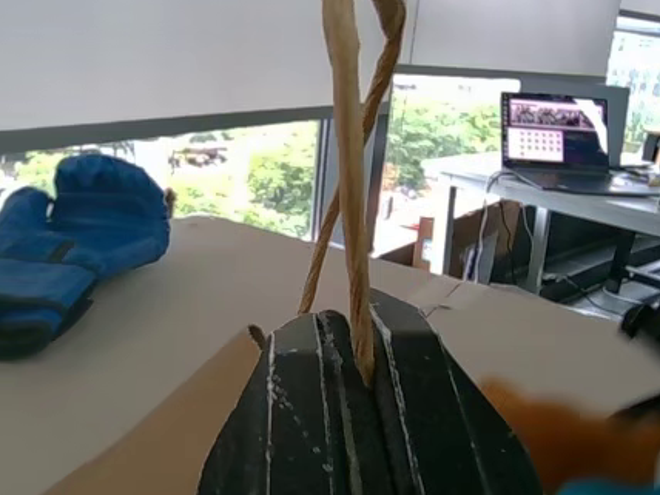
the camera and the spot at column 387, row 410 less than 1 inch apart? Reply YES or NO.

NO.

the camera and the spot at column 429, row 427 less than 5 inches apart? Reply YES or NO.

YES.

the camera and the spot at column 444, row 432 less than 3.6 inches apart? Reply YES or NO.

YES.

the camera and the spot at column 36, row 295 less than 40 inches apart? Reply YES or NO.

YES.

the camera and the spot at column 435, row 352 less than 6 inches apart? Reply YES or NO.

YES.

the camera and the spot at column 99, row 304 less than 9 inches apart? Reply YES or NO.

NO.

